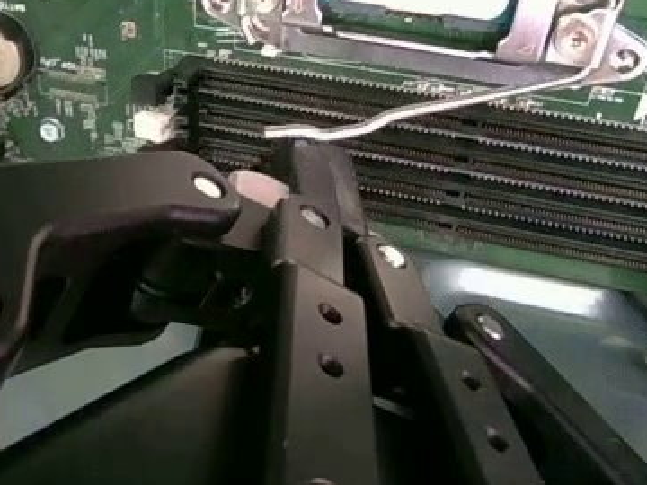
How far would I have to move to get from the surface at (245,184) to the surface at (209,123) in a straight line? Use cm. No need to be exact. 7 centimeters
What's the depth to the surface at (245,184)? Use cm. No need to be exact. 13 centimeters
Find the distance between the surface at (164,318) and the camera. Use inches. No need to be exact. 4 inches
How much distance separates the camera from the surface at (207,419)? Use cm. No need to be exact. 8 centimeters
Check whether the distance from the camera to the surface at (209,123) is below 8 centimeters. no
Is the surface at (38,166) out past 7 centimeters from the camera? yes
